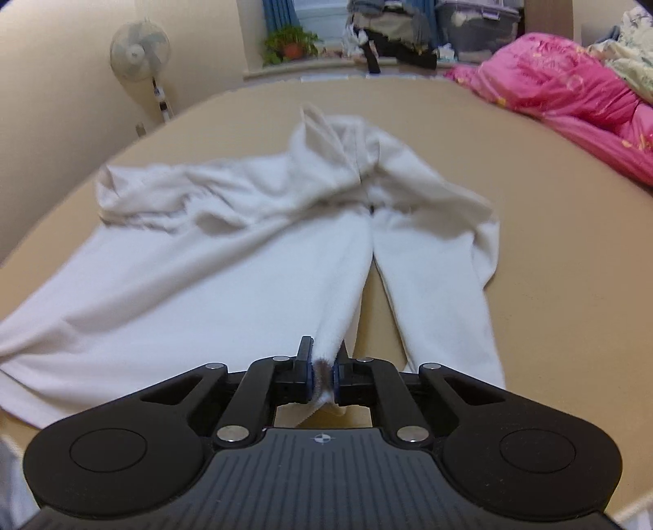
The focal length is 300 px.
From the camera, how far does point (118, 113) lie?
1.48 meters

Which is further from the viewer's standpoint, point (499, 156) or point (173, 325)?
point (499, 156)

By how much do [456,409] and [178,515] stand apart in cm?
6.5

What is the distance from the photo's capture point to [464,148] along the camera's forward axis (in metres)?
0.50

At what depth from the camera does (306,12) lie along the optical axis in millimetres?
1797

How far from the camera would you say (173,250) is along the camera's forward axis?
0.27 m

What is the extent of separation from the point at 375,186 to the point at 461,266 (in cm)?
12.0

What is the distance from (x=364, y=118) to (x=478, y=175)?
1.164 ft

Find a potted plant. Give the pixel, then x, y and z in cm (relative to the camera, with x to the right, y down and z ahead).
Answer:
(289, 41), at (-28.2, -173.1, 175.9)

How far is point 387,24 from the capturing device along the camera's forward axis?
152.4 centimetres

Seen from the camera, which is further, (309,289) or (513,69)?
(513,69)

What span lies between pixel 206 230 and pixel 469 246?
0.26 meters

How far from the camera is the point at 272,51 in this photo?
5.984ft

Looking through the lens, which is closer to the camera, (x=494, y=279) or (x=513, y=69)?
(x=494, y=279)

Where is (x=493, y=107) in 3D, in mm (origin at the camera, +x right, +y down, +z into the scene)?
(537, -549, 780)

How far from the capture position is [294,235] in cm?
28.0

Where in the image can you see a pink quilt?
(571, 89)

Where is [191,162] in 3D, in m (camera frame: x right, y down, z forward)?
(-0.281, -0.232, 0.554)

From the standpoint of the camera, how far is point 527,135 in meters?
0.58
